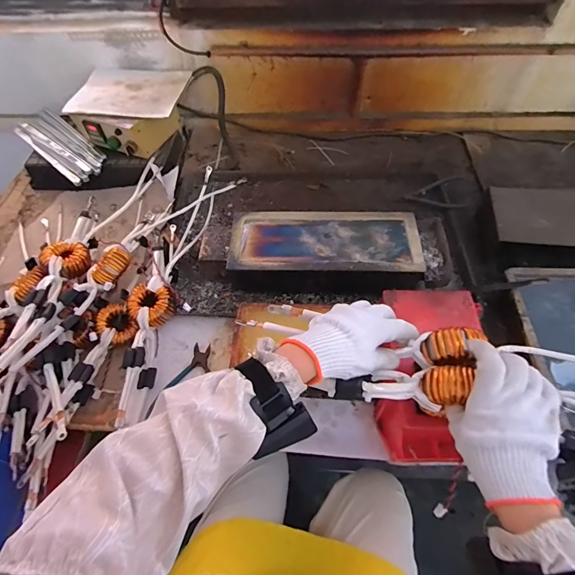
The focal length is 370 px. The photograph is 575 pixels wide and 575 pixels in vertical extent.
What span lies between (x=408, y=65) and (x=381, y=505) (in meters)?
0.948

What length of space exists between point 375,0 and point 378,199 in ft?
1.400

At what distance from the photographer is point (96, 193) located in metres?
0.891

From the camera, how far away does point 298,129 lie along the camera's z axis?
103.3 centimetres

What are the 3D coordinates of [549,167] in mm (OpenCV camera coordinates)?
(668, -306, 943)

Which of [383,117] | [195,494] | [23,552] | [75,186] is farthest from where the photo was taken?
[383,117]

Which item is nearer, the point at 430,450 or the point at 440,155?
the point at 430,450

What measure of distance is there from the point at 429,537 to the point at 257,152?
1.261 m

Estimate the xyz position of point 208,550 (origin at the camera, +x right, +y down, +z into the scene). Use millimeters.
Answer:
(-107, 357, 503)

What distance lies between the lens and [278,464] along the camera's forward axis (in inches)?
24.80

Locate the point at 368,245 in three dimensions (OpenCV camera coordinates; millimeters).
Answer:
(145, -75, 661)

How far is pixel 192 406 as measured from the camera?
299 mm

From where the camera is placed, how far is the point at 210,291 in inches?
28.30

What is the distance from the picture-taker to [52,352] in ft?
1.943

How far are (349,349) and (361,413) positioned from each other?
25.1cm

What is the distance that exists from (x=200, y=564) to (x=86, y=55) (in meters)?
1.134

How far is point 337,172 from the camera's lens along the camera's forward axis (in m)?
0.915

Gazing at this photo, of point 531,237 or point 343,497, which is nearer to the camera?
point 343,497

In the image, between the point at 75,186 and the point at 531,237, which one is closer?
the point at 531,237

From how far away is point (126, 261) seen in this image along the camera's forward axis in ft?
2.288

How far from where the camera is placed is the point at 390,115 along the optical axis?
1006mm

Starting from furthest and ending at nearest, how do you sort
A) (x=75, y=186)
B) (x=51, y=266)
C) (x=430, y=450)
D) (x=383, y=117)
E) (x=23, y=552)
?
(x=383, y=117)
(x=75, y=186)
(x=51, y=266)
(x=430, y=450)
(x=23, y=552)

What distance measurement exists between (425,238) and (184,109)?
75.2 cm
